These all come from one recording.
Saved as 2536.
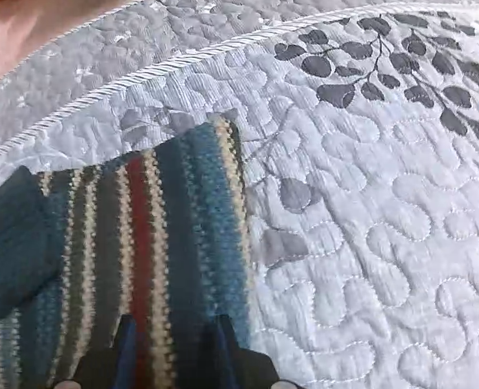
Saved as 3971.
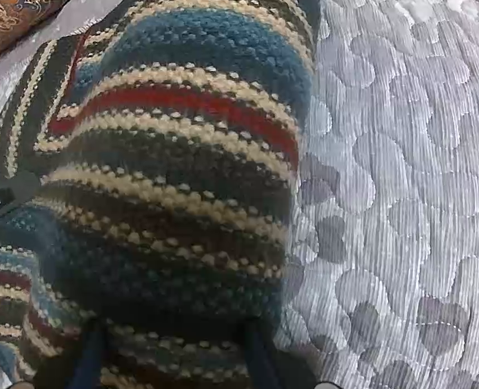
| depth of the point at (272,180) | 126 mm. |
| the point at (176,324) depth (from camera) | 111 mm. |
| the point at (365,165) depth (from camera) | 162 mm. |
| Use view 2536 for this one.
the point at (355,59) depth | 231 mm. |
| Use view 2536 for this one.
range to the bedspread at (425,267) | 158 mm. |
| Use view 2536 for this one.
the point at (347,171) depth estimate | 192 mm. |
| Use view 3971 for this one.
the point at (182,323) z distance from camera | 111 mm. |
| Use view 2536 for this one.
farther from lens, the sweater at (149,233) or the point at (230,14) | The point at (230,14). |
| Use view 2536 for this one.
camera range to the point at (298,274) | 170 mm. |
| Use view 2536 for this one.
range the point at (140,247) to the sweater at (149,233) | 8 mm. |
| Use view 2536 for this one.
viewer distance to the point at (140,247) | 157 mm. |
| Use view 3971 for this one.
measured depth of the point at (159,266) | 112 mm. |
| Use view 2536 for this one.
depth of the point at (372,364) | 142 mm. |
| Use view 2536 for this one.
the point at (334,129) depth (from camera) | 207 mm. |
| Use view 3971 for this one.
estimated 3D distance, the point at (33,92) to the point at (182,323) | 202 mm. |
